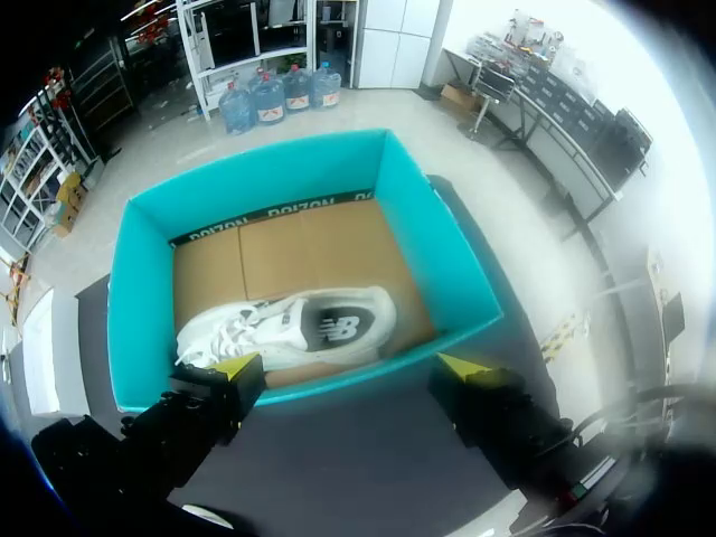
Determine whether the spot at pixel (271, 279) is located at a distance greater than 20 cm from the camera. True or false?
True.
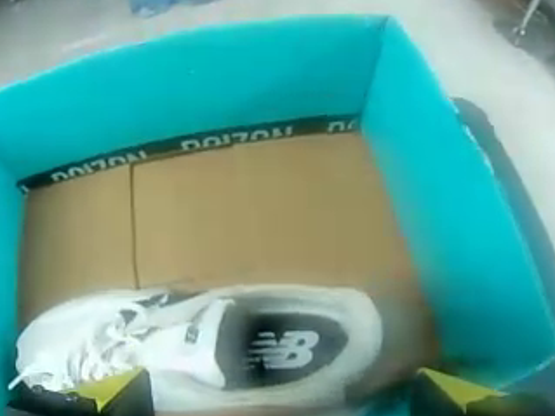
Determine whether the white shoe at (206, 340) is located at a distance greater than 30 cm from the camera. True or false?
False.
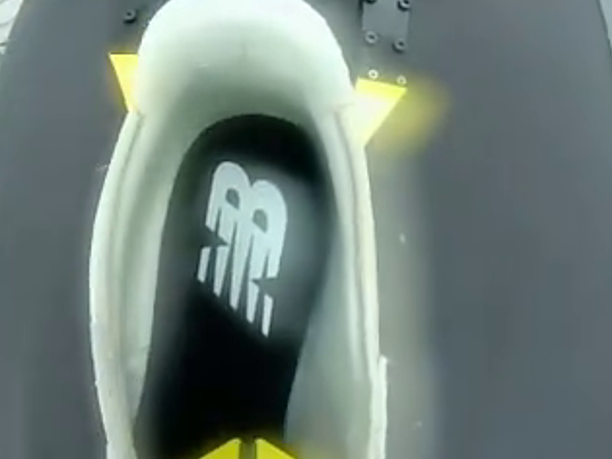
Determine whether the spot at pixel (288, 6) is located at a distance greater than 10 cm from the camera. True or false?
False.
